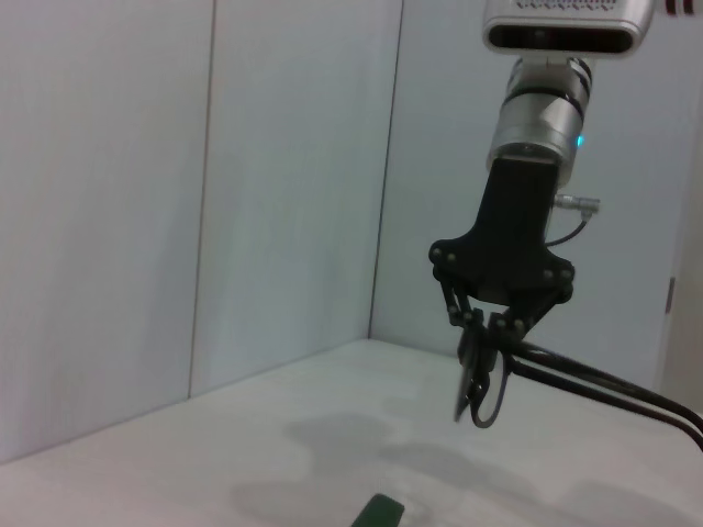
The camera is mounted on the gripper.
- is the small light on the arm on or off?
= on, glowing blue-green
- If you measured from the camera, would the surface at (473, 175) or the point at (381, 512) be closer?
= point at (381, 512)
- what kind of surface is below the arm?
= a plain white tabletop
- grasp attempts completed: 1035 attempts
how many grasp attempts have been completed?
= 1035 grasp attempts have been completed.
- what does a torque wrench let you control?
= how tightly a bolt is fastened
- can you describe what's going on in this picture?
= a robot arm with a black gripper hangs down over a plain white surface, with pale panels behind it. black cables run from the gripper off to the right, and a silver device with a dark front sits at the top. the tip of something dark green pokes in at the bottom edge.
